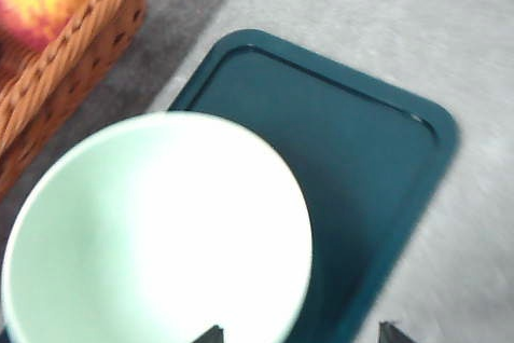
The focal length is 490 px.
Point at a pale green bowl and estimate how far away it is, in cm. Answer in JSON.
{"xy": [166, 230], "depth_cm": 25.7}
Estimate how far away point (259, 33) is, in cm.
30.1
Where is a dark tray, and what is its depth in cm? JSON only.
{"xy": [367, 148], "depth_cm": 27.6}
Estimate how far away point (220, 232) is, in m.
0.256
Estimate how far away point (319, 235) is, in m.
0.262
